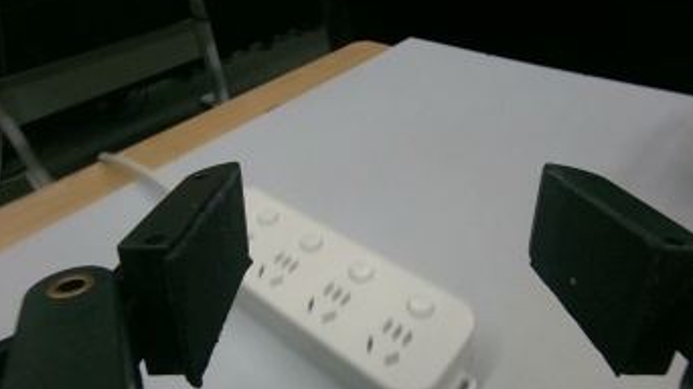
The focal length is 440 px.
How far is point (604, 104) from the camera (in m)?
0.471
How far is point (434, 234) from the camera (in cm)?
33.0
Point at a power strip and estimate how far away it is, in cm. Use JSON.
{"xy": [375, 323], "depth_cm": 23.6}
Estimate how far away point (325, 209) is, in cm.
35.8
